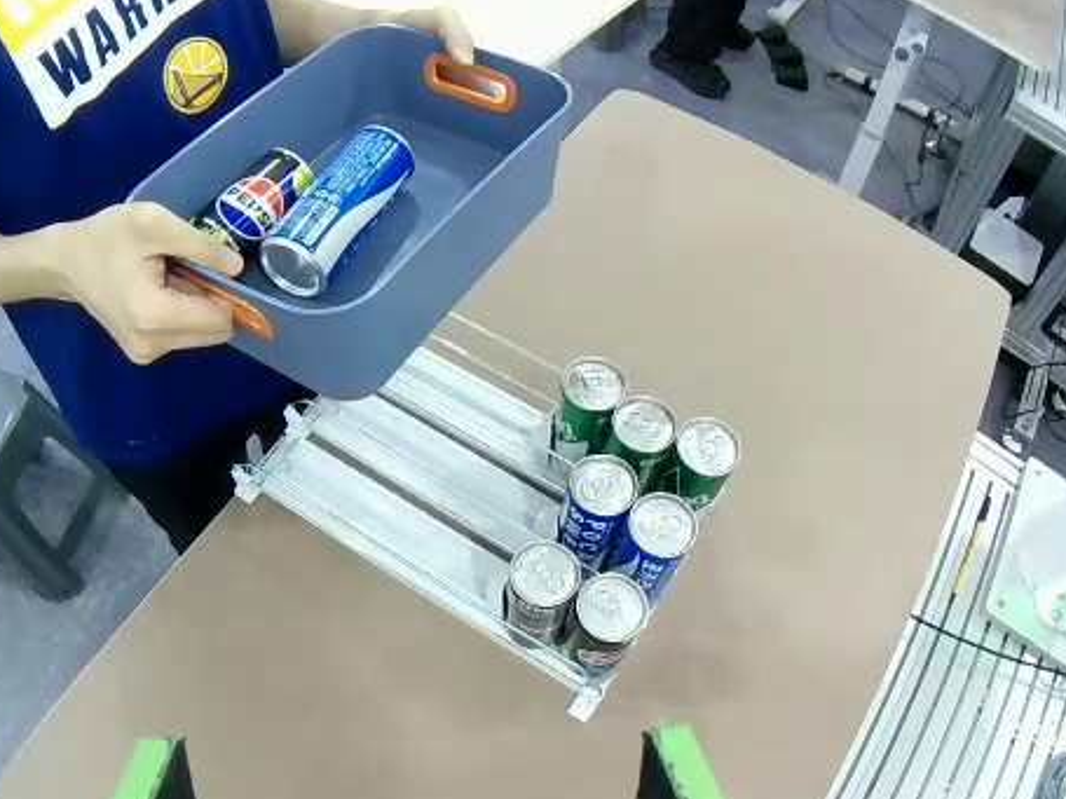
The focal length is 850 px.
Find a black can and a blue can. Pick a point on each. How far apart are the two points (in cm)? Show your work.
Black can: pixel (265, 190), depth ≈ 53.5 cm
Blue can: pixel (338, 172), depth ≈ 54.0 cm
Difference in the image plane ≈ 5.0 cm
Depth difference = 54.0 − 53.5 = 0.5 cm
Distance = √(difference in the image plane² + depth difference²) = √(5.0² + 0.5²) = 5.0 cm
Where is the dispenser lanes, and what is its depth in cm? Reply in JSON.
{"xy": [392, 465], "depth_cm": 78.3}
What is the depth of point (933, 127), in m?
2.268
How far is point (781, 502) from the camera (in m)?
0.755
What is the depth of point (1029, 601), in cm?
81.3
